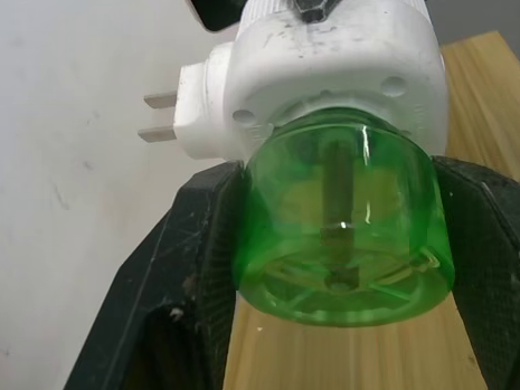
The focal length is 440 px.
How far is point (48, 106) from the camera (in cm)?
28.1
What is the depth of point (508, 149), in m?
0.39
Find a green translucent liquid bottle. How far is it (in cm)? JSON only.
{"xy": [342, 241], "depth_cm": 7.5}
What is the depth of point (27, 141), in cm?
26.2
